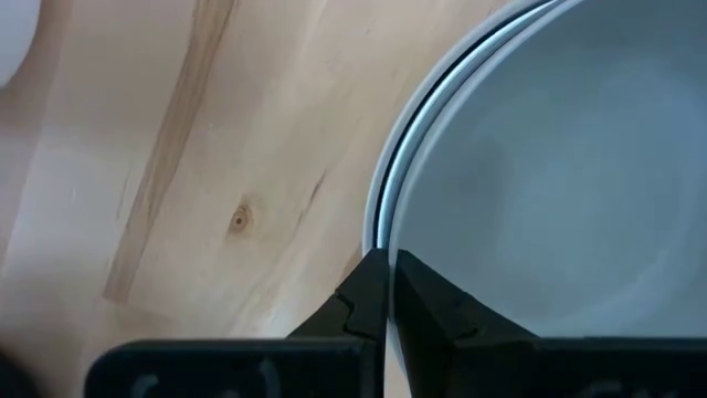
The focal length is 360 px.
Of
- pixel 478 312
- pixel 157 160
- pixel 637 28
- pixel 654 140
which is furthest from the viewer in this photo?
pixel 157 160

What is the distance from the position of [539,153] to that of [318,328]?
0.352 ft

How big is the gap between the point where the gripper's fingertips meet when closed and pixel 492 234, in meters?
0.050

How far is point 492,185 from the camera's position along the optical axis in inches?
5.12

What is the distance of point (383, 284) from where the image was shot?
80 millimetres

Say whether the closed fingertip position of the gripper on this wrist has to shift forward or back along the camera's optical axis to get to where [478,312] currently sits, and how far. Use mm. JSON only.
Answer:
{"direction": "back", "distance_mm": 43}

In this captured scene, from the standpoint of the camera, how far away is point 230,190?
163 millimetres

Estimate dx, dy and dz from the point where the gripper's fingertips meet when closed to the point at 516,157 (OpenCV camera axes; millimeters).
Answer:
(47, -36, 19)

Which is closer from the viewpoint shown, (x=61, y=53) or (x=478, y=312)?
(x=478, y=312)

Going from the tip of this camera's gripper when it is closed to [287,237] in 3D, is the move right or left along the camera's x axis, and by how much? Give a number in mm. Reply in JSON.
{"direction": "left", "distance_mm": 44}

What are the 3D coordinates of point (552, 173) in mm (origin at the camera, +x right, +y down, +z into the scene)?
(73, -11, 133)

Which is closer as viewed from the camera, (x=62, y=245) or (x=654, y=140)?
(x=654, y=140)

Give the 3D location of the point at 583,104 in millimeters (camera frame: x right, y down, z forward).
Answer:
(79, -34, 123)

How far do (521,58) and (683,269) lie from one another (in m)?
0.111

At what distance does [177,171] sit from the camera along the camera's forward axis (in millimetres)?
157

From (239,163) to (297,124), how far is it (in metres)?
0.031

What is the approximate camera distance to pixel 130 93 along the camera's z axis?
144 mm

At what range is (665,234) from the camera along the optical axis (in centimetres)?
14.1

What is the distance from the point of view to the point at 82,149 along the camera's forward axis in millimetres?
149

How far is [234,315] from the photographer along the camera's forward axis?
18.6 cm

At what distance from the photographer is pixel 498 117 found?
119 millimetres

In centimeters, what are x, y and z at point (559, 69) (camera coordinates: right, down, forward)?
(6.5, -4.3, 11.4)

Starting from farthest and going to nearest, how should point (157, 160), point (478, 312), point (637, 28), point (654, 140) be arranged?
point (157, 160)
point (654, 140)
point (637, 28)
point (478, 312)

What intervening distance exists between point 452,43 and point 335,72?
0.052m

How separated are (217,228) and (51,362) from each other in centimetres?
11.6

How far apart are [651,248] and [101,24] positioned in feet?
0.763
